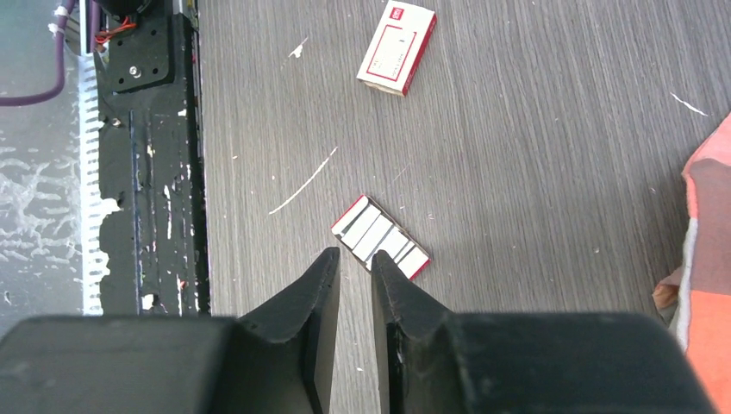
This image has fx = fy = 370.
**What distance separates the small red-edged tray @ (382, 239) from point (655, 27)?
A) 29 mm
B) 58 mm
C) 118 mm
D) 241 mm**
D) 241 mm

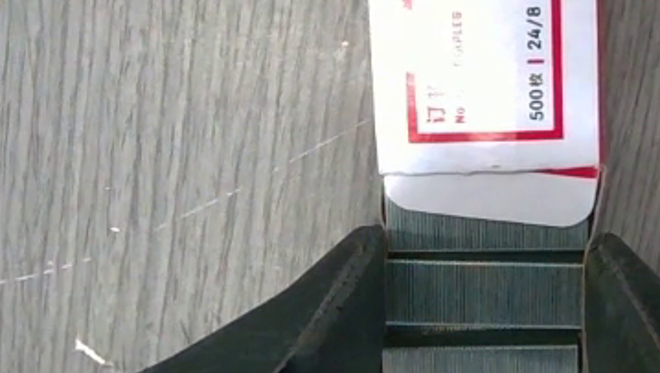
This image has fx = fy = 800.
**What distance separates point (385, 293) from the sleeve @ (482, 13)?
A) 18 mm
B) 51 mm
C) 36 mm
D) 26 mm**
B) 51 mm

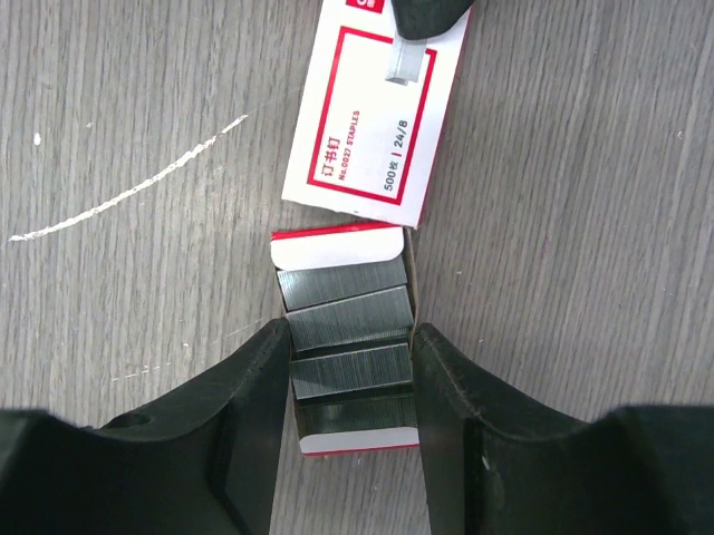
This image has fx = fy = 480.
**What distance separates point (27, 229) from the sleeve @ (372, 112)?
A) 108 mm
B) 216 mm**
A) 108 mm

